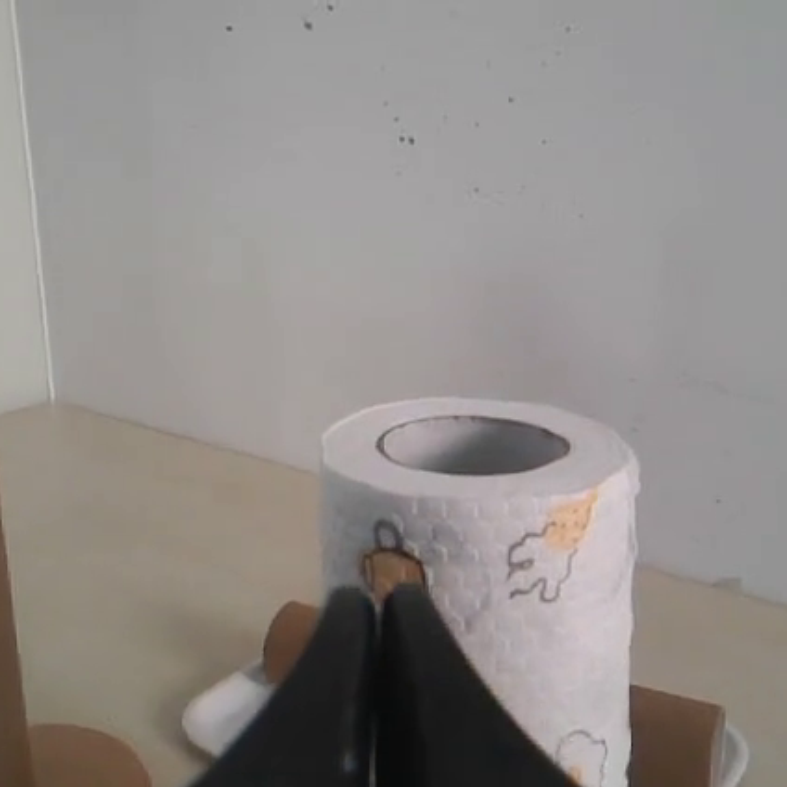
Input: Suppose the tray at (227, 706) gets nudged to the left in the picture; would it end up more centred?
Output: no
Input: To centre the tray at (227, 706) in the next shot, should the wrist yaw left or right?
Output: left
